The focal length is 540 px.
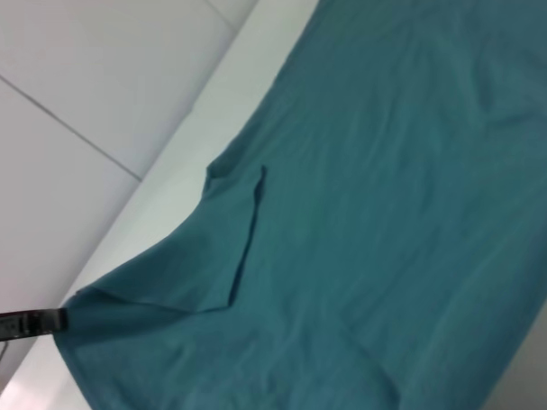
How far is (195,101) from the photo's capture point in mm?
1083

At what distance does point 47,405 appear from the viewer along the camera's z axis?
2.184 ft

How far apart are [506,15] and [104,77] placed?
73.8cm

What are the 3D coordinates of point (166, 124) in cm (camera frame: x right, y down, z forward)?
(-20.4, -15.3, 104.5)

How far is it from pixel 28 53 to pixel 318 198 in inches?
26.13

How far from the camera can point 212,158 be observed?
76.5 cm

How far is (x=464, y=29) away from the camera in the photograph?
456 millimetres

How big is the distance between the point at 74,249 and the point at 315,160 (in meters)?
0.586

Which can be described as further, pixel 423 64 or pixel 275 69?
pixel 275 69

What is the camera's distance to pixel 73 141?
946 millimetres

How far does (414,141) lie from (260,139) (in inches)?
10.67

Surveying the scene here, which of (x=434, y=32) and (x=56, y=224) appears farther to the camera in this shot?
(x=56, y=224)

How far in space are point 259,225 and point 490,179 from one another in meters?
0.233

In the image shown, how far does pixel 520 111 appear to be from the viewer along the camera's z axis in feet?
1.155

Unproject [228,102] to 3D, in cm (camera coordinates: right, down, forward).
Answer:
(-7.2, -16.5, 87.8)

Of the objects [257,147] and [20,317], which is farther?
[257,147]

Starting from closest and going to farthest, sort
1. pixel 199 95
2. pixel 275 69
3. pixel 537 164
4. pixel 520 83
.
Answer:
pixel 537 164 < pixel 520 83 < pixel 275 69 < pixel 199 95

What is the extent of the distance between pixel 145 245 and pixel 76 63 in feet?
1.283

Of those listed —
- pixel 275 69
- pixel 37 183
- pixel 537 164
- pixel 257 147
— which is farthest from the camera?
pixel 37 183

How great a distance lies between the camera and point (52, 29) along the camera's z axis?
92.8 centimetres

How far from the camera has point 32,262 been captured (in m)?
0.906

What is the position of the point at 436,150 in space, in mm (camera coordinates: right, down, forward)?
(116, -39, 389)

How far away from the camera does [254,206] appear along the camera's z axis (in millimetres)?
548
